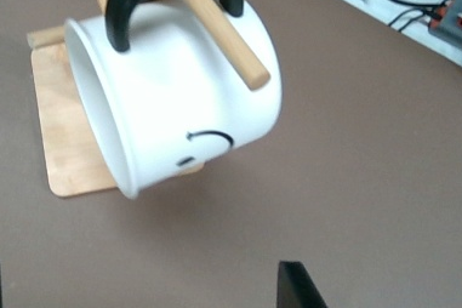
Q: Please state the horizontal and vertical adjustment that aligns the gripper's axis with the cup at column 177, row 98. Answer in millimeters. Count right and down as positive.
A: [+14, -63]
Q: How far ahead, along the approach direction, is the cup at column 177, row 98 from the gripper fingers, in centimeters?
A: 4.8
